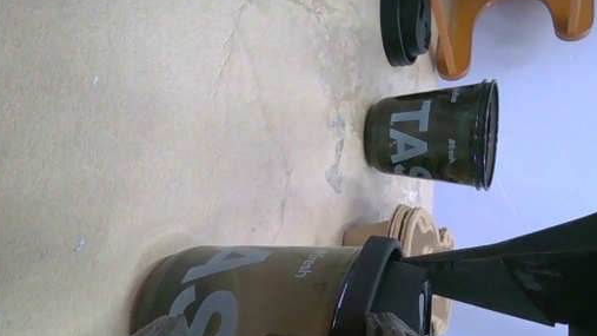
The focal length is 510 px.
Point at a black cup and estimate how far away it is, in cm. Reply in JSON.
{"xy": [430, 139], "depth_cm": 39.4}
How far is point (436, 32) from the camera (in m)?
0.627
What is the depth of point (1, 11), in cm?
14.7
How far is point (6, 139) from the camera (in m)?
0.152
